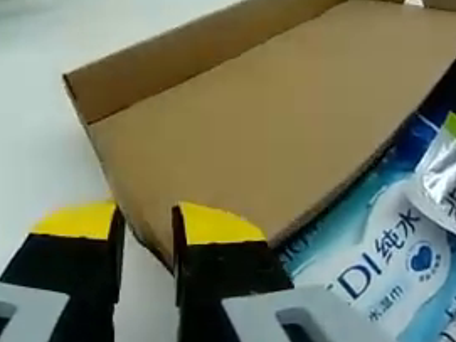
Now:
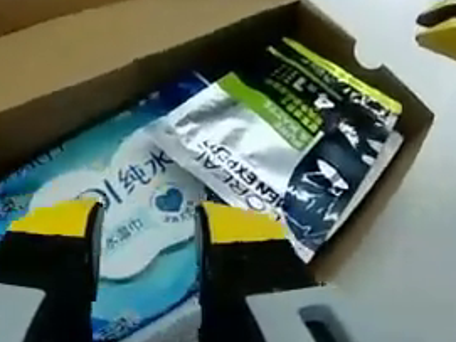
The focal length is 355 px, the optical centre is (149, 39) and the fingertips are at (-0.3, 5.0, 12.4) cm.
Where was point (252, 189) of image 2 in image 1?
out of view
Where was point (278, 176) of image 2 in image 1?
out of view
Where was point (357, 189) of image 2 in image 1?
out of view
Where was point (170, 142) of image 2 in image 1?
[424, 200]
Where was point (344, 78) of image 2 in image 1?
out of view
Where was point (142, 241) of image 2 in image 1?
[402, 306]
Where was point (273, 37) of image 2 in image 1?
out of view
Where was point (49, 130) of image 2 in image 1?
[310, 216]
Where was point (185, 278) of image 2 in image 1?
[433, 328]
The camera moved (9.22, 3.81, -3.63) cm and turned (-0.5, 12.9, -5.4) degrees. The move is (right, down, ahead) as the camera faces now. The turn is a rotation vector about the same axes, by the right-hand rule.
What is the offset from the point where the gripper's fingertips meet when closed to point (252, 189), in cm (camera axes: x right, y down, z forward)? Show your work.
Same point in image 1: out of view, so can't triangulate
Estimated depth ≈ 17.3 cm
Right of the camera ≈ 5.5 cm
Down from the camera ≈ 8.0 cm
From the fingertips = (right, down, depth) − fingertips = (5.5, 8.0, 17.3) − (-0.3, 5.0, 12.4) = (5.8, 3.0, 4.9) cm
Would the fingertips close on that exact spot? no
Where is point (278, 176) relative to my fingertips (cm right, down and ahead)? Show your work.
Same point in image 1: out of view, so can't triangulate
Estimated depth ≈ 17.9 cm
Right of the camera ≈ 7.2 cm
Down from the camera ≈ 7.6 cm
From the fingertips = (right, down, depth) − fingertips = (7.2, 7.6, 17.9) − (-0.3, 5.0, 12.4) = (7.5, 2.6, 5.5) cm
Would the fingertips close on that exact spot? no
